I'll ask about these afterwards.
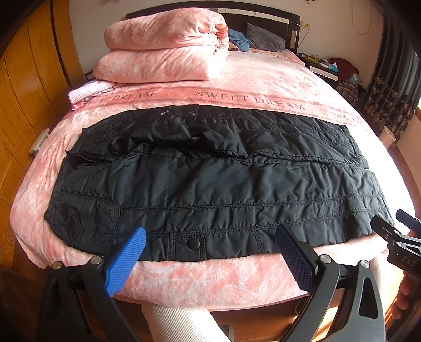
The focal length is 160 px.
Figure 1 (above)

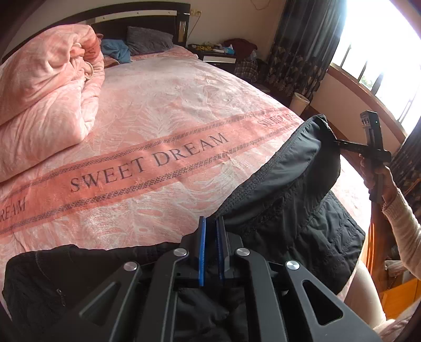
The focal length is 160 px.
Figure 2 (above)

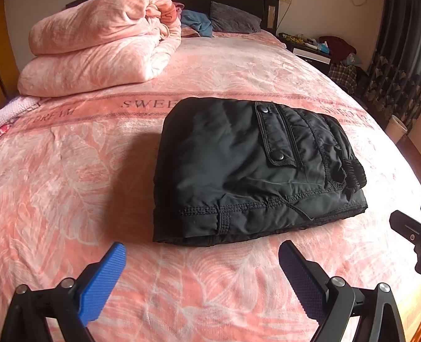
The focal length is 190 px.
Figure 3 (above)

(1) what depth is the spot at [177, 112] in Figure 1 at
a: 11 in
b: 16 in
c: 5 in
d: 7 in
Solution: b
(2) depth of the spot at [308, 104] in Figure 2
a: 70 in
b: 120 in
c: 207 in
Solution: a
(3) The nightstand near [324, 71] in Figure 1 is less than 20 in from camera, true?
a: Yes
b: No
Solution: b
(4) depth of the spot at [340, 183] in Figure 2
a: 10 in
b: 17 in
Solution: b
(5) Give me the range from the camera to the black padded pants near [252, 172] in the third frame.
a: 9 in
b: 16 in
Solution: a
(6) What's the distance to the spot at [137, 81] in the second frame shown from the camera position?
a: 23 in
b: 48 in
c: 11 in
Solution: a
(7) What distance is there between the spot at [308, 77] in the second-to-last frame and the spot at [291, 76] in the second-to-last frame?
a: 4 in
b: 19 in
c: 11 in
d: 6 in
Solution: c
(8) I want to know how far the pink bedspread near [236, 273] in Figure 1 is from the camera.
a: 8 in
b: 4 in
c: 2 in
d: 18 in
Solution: a
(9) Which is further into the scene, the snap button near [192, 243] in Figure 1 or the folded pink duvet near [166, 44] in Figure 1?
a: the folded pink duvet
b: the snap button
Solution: a
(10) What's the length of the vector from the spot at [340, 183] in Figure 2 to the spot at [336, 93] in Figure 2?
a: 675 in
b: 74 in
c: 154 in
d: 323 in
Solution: b
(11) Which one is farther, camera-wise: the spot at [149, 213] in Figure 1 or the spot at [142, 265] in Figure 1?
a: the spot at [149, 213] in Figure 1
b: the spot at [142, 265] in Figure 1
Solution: a
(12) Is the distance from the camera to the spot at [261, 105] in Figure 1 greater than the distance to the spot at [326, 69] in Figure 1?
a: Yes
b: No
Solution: b
